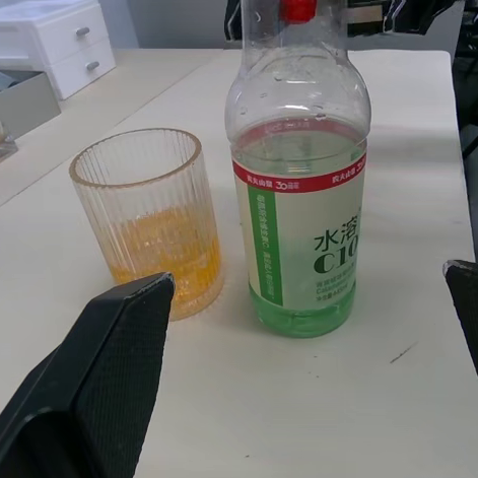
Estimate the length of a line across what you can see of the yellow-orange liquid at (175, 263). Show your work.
Actual size ≈ 6.3 cm
Edges: (114, 277), (219, 254)
Size in pixels = √((219 − 114)² + (277 − 254)²) = 107 px
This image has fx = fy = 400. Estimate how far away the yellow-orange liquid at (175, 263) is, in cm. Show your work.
Distance = focal length × actual size / size in pixels = 400 × 6.3 / 107 = 23.6 cm
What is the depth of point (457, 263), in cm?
9.6
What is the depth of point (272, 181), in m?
0.17
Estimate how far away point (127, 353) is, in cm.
7.0
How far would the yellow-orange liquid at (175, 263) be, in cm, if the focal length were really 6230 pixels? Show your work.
Distance = focal length × actual size / size in pixels = 6230 × 6.3 / 107 = 366.8 cm
